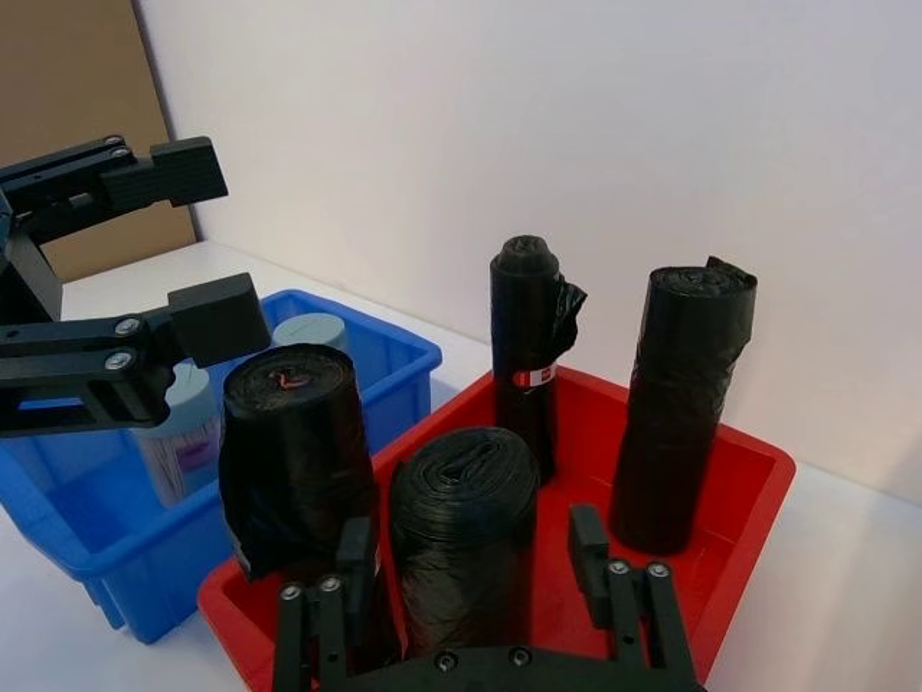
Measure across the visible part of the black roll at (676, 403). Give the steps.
True size ≈ 4.3 cm
Endpoints: (630, 395), (721, 412)
Apparent size = √((721 − 630)² + (412 − 395)²) = 93 px
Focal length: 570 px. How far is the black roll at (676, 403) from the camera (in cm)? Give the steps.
Distance from the camera = focal length × true size / apparent size = 570 × 4.3 / 93 = 26.4 cm
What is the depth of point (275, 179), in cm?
64.8
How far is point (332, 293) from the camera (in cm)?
65.1
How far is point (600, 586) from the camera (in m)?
0.137
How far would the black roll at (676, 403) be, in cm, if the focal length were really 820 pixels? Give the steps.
Distance from the camera = focal length × true size / apparent size = 820 × 4.3 / 93 = 37.9 cm
